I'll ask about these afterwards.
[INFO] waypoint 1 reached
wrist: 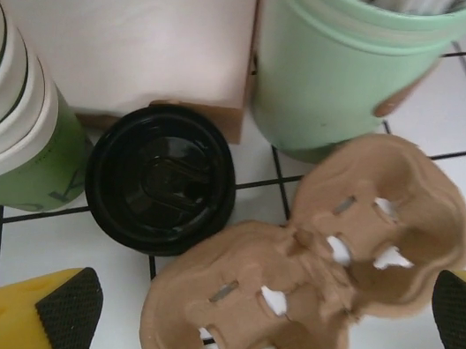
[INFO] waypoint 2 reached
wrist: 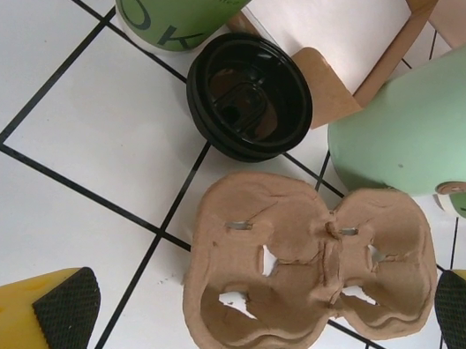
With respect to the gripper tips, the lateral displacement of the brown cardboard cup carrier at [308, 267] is 3 cm right.
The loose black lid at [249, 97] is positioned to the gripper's left.
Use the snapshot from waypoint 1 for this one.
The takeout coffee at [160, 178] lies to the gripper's left.
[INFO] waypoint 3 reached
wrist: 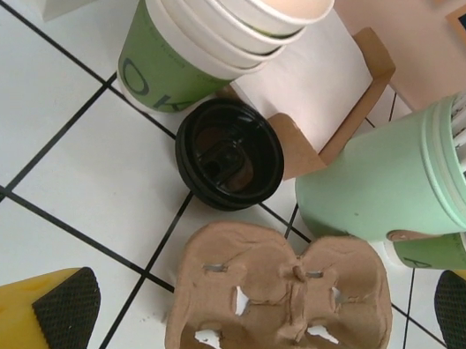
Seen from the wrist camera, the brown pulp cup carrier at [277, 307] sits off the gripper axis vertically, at 15 cm down.
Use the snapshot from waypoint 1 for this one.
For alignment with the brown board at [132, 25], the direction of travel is left.
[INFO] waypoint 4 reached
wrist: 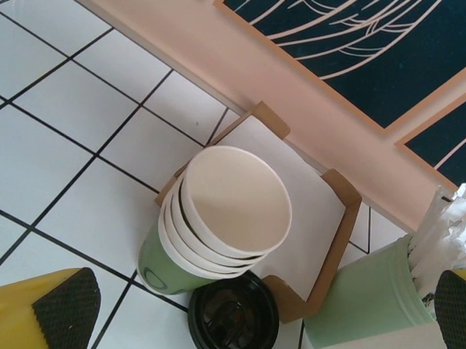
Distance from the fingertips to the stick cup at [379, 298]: 28 cm.
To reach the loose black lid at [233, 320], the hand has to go left.
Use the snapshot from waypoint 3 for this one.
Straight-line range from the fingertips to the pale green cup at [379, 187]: 21 cm.
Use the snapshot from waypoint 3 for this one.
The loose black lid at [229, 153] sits 29 cm from the camera.
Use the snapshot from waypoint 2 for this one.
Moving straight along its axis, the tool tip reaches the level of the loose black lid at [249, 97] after 17 cm.
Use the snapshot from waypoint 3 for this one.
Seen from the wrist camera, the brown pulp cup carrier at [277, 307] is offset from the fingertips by 1 cm right.
